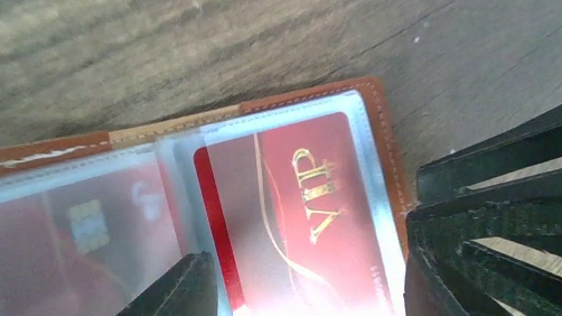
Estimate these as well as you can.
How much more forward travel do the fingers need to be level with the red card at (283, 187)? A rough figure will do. 4 centimetres
